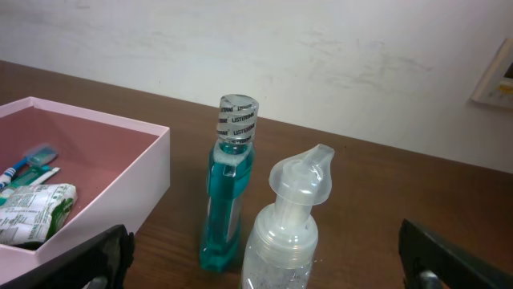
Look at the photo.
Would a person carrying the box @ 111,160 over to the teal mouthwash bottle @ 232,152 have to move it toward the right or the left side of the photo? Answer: right
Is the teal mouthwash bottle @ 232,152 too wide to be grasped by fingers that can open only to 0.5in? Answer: yes
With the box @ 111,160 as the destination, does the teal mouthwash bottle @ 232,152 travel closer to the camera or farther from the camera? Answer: farther
